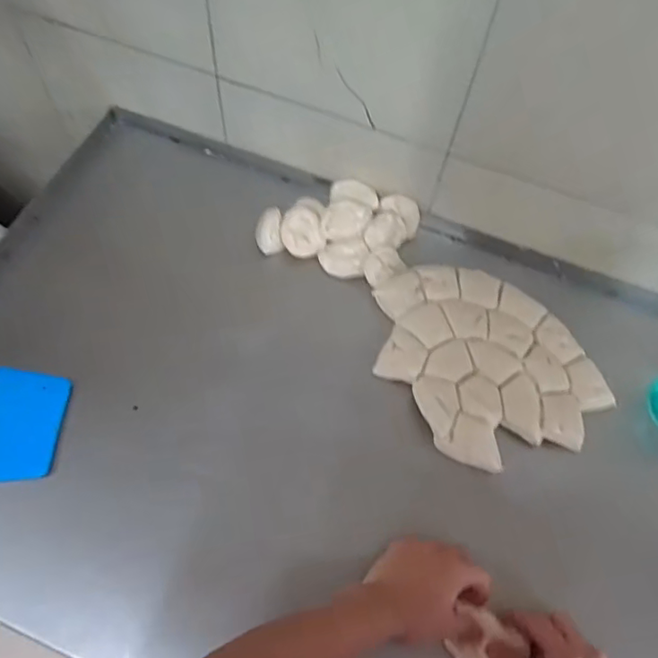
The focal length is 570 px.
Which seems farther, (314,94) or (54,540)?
(314,94)

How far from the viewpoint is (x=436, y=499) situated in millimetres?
626

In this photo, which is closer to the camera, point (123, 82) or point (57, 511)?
point (57, 511)

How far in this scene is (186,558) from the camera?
547 millimetres

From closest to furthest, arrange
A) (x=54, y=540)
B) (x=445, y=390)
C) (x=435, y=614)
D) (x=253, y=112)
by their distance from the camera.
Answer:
(x=435, y=614), (x=54, y=540), (x=445, y=390), (x=253, y=112)

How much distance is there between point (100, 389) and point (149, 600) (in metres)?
0.23

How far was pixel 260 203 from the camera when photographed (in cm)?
76.2

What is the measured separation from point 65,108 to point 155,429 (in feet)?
1.84

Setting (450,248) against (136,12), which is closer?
(136,12)

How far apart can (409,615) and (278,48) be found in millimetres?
582

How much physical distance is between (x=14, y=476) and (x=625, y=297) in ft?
2.41

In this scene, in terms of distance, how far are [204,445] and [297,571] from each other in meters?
0.16

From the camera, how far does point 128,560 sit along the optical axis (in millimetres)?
549

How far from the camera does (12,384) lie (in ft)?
2.01

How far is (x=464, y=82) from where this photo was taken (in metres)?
0.58

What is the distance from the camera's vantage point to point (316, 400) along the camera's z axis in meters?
0.64

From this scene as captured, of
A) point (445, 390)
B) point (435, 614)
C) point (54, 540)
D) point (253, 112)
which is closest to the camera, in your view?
point (435, 614)

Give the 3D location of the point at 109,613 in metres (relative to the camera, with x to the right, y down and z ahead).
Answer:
(-0.208, 0.270, 0.538)

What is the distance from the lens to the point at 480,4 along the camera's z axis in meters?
0.51

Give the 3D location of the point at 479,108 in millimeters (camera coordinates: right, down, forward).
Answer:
(157, -230, 590)

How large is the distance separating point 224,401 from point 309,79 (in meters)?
0.37

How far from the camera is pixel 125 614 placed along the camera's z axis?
536 millimetres

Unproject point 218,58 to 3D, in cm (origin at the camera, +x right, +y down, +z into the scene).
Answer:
(-13.0, -31.9, 66.7)
